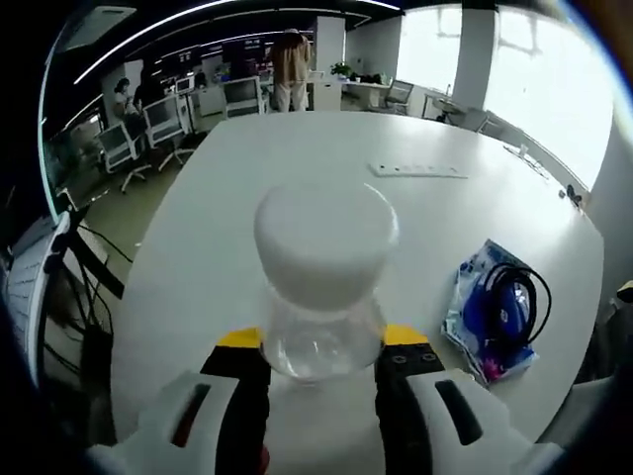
Question: Of the broad white oval table located at 297,168 and the spot at 404,83, which lies nearer to the camera?
Answer: The broad white oval table located at 297,168.

Question: If you measured from the camera, would the spot at 375,154 or the spot at 211,190 be closer?
Answer: The spot at 211,190.

Question: how far away is the long flat white strip located at 416,171 from the camera in this shot
Give it in centimeters.
Answer: 42.6 cm.

Question: Depth of the spot at 419,202 from the viewer? Give it in centimeters.
Answer: 34.4 cm.

Question: which one is more distant the spot at 160,190 or the spot at 474,348
Answer: The spot at 160,190.

Question: How far from the camera would you say the spot at 359,61 is? Give it in centimeters.
Answer: 421.2 cm.

